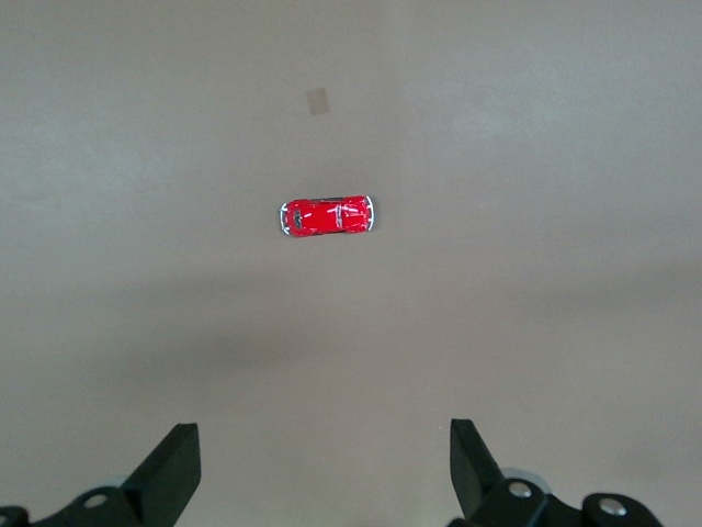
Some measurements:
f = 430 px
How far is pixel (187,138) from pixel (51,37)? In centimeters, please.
Approx. 19.0 centimeters.

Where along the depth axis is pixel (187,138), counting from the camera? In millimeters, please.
Approx. 527 millimeters.

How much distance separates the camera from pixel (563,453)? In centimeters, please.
Approx. 61.1 centimeters.

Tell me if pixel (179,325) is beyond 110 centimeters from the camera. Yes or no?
No.

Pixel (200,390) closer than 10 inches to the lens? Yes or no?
No.

